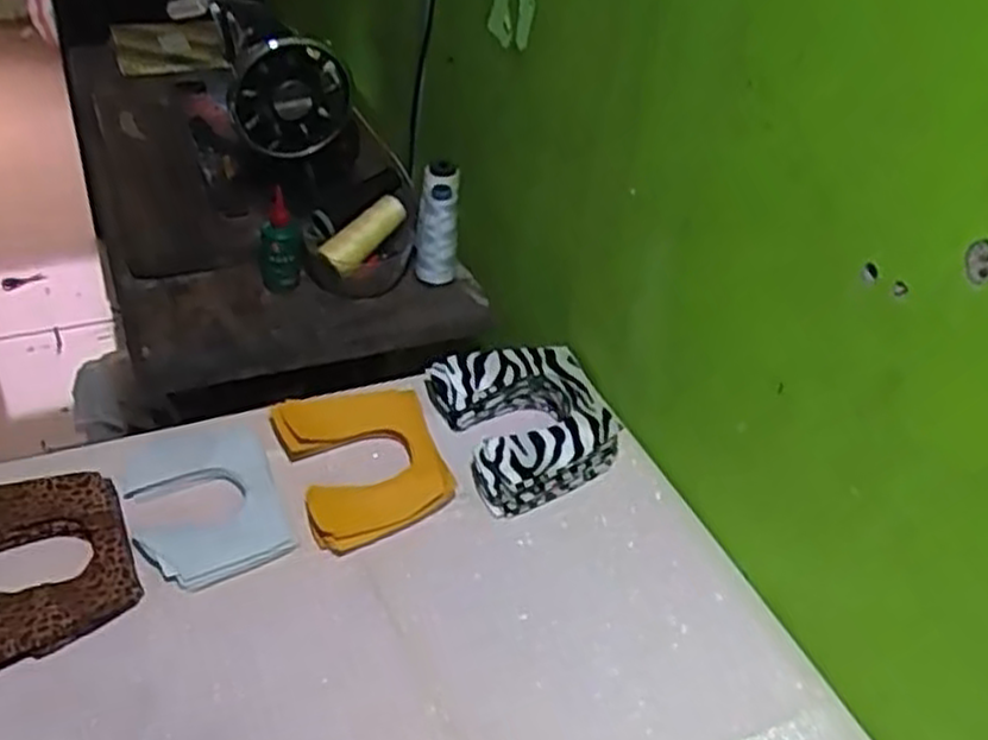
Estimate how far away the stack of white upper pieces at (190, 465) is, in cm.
76.0
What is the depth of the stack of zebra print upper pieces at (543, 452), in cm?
83.4
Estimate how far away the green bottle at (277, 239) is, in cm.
100.3
